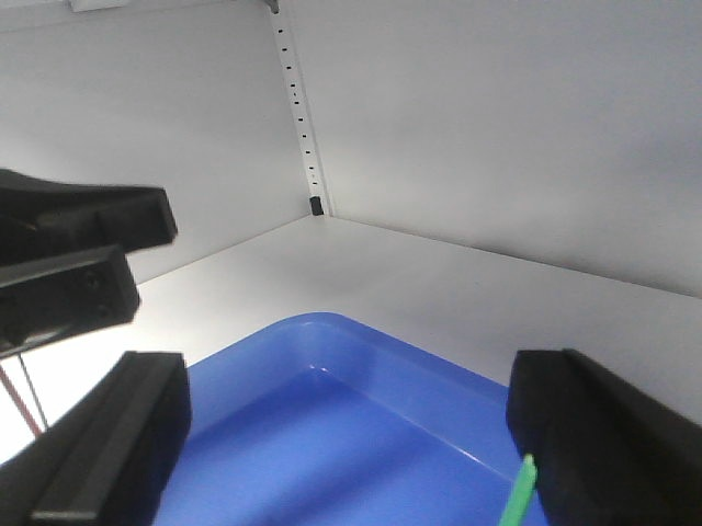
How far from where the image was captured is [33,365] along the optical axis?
0.436 m

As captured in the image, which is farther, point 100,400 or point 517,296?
point 517,296

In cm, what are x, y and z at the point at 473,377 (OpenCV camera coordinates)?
(5.9, 6.4, 26.4)

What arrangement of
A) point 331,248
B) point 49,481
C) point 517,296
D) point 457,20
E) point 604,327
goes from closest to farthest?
point 49,481, point 604,327, point 517,296, point 457,20, point 331,248

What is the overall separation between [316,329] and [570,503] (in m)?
0.270

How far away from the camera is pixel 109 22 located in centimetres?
49.8

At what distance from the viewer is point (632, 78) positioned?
33.8cm

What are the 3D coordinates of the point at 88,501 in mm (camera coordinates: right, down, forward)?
(-32, 32, 68)

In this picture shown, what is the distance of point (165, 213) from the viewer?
0.655 ft

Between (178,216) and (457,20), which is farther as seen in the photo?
(178,216)

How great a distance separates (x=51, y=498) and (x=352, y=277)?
0.412 metres

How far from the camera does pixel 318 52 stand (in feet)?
1.863

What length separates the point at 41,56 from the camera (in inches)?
18.53

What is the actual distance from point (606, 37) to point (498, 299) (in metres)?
0.185

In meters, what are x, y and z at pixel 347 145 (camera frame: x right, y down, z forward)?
(-0.003, -0.110, 0.590)

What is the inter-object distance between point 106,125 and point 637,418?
529 millimetres

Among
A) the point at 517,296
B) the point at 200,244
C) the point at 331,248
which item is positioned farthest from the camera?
the point at 200,244

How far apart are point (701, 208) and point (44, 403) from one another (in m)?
0.449

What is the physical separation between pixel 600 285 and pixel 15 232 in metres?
0.354

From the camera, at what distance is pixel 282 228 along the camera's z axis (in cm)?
64.9

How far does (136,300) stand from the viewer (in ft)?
0.538

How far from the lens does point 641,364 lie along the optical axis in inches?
11.80

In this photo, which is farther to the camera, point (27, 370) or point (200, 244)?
point (200, 244)
